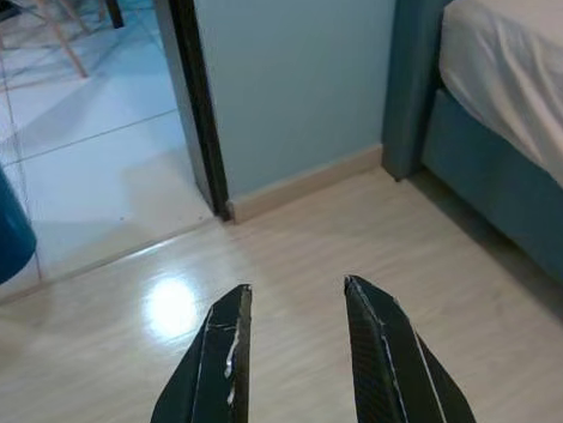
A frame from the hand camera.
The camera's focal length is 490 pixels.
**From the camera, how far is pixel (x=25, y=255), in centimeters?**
107.8 centimeters.

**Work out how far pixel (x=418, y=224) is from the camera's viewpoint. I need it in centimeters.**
109.8 centimeters.

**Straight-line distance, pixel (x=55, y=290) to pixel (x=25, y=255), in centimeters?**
13.1 centimeters.

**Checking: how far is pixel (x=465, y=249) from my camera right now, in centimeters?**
103.7 centimeters.

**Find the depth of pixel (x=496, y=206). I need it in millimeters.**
935 millimeters.

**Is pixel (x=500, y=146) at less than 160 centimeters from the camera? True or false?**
True.

